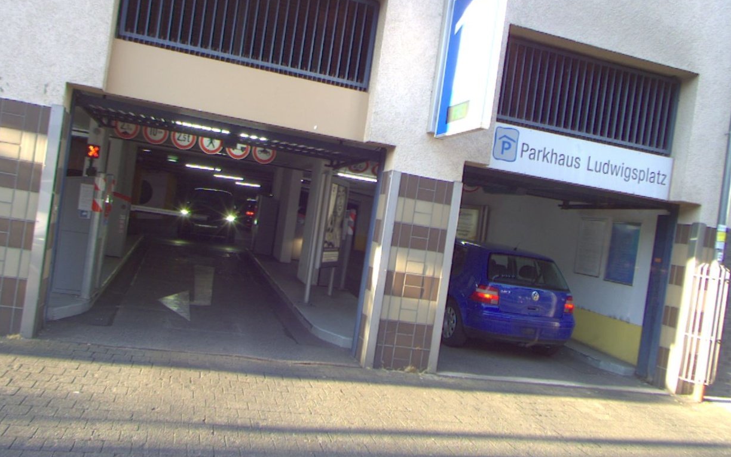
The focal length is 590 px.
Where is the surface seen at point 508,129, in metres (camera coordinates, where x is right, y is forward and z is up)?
(1.60, 6.71, 1.07)

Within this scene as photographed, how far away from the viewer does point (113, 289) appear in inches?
325

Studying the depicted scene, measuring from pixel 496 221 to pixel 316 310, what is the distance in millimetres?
5369

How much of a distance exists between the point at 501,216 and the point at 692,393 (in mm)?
5515

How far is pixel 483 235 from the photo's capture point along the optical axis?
1259 centimetres

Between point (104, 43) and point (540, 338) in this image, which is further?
point (540, 338)

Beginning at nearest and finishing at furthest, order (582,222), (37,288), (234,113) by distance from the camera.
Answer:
(37,288)
(234,113)
(582,222)

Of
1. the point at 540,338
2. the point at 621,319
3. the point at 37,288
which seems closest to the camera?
the point at 37,288

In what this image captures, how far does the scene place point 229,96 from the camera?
578cm

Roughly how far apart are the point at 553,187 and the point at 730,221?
2.27 meters

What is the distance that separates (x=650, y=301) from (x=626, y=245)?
1.08 metres

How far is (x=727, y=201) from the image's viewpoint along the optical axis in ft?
23.7

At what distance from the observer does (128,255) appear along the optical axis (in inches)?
439

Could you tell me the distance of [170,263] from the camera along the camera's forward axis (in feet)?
38.0

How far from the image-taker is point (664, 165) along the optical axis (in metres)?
7.37

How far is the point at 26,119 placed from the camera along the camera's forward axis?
5103mm

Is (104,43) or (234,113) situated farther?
(234,113)

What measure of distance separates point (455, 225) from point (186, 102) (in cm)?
301

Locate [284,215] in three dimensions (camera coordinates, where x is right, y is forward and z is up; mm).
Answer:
(-1944, 13943, 298)

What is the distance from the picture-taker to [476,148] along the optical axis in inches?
253

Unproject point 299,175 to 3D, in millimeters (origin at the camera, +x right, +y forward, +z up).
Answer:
(-1545, 13633, 1178)

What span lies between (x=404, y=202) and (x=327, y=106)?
1.25 m

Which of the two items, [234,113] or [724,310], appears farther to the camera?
[724,310]
